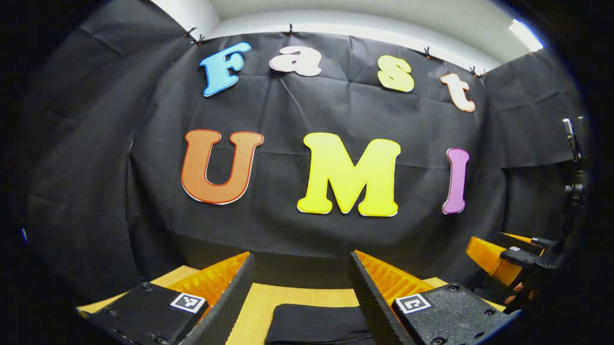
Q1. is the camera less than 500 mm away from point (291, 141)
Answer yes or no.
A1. no

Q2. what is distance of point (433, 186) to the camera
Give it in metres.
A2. 0.669 m

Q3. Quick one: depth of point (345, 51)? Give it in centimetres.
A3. 80.0 cm

